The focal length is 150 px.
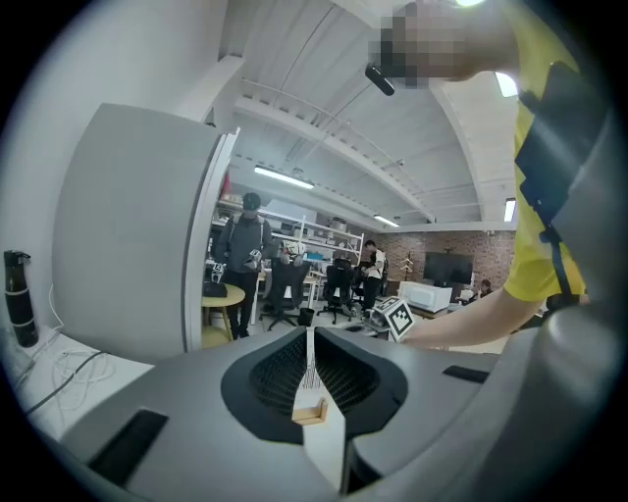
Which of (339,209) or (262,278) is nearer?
(262,278)

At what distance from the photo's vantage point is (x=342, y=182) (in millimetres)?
3292

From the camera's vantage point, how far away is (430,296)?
1.26m

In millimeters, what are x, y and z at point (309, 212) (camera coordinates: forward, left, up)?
(4363, 132, 1132)

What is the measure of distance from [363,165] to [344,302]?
94.24 inches

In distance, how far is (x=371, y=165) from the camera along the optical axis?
2.28 metres

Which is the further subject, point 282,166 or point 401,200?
point 401,200

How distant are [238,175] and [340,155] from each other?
240.6 centimetres

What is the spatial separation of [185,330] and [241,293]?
0.90 metres

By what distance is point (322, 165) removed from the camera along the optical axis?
2748 mm

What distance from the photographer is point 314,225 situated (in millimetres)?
3416

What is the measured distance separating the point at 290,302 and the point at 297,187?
2957mm

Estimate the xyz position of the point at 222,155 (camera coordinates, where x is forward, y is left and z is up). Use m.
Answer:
(0.381, 0.290, 0.300)

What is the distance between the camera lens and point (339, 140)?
1.94 meters

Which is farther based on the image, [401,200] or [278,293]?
[401,200]

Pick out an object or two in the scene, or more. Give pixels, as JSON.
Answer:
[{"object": "holder", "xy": [311, 413]}]

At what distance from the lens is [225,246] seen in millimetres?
1428

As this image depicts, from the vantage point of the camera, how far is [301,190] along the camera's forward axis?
378.8cm
